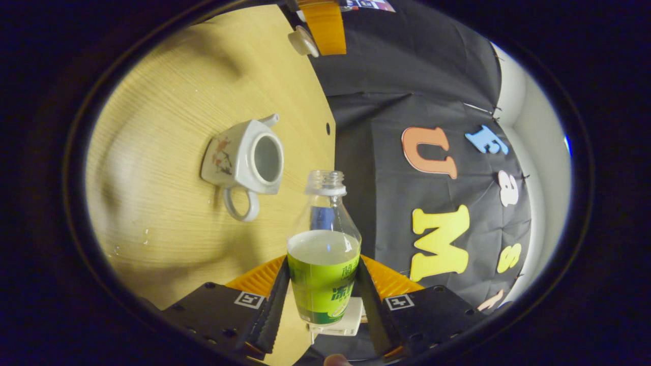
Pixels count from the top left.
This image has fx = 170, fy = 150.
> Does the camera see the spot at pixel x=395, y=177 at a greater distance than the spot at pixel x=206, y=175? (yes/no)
Yes
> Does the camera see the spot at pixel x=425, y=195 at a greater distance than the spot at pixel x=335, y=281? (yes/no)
Yes
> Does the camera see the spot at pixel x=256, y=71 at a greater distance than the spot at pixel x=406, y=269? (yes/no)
No
